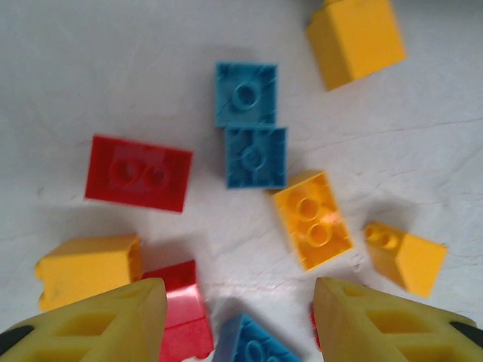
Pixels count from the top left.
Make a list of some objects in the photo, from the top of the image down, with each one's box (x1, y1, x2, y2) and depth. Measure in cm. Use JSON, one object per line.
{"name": "yellow toy brick", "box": [306, 0, 406, 90], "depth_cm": 14.5}
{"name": "blue toy brick", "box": [215, 63, 277, 128], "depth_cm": 15.3}
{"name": "blue toy brick", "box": [225, 127, 287, 189], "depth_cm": 16.1}
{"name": "red toy brick", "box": [85, 135, 192, 212], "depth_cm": 14.8}
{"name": "yellow toy brick", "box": [272, 170, 353, 271], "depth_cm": 16.2}
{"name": "yellow toy brick", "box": [365, 222, 447, 297], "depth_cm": 16.2}
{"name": "yellow toy brick", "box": [35, 235, 142, 311], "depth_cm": 13.6}
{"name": "red toy brick", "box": [143, 260, 214, 362], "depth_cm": 15.1}
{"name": "blue toy brick", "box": [212, 314, 302, 362], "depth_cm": 16.8}

